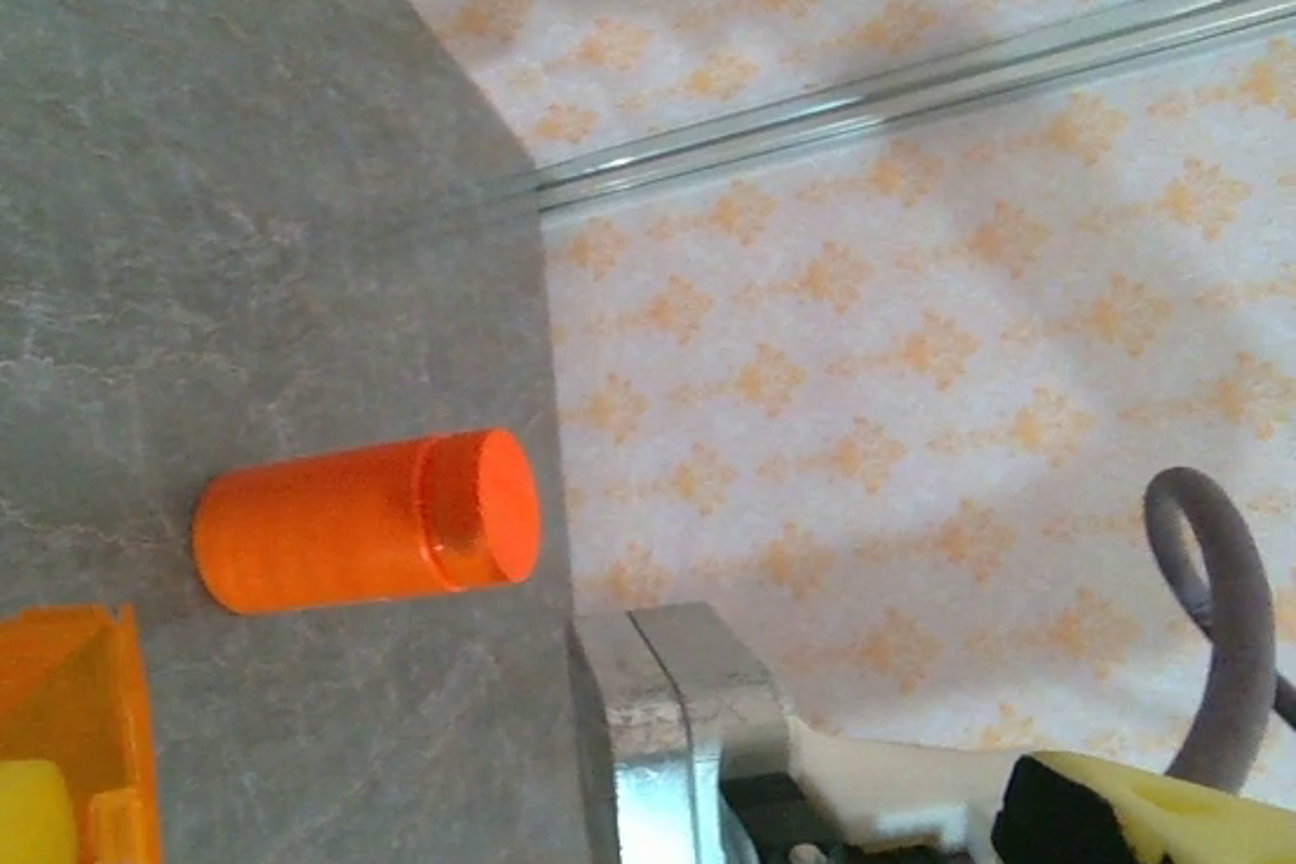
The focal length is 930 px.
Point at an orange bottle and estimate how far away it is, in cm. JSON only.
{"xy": [362, 522], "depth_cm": 29.2}
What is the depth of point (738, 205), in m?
0.752
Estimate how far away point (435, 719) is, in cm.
45.8
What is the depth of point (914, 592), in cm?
65.7
